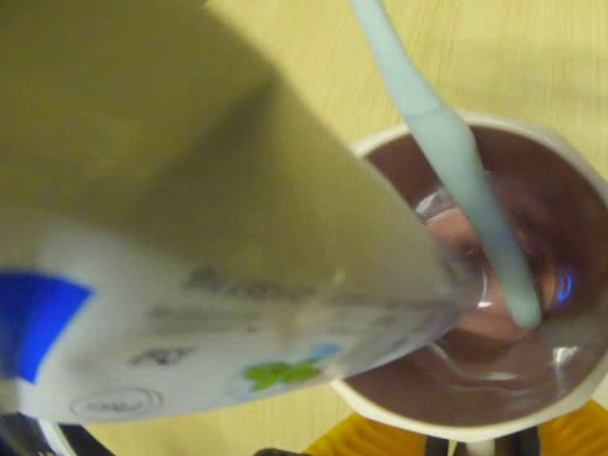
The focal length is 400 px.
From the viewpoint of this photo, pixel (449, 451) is 7.9 cm away.
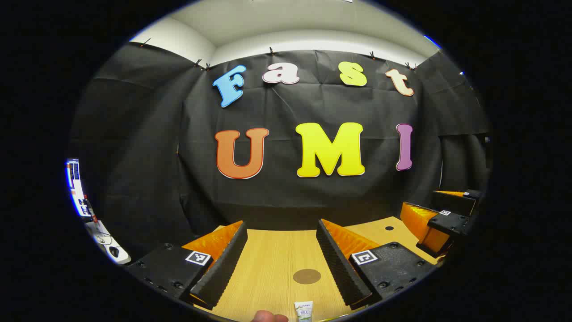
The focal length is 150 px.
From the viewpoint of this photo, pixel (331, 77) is 67.6 cm away.
